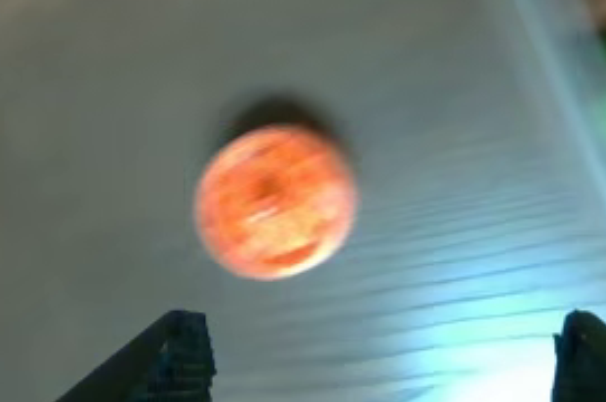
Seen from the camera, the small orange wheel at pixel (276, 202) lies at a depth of 25.1 centimeters.
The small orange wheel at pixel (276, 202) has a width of 5.7 centimeters.
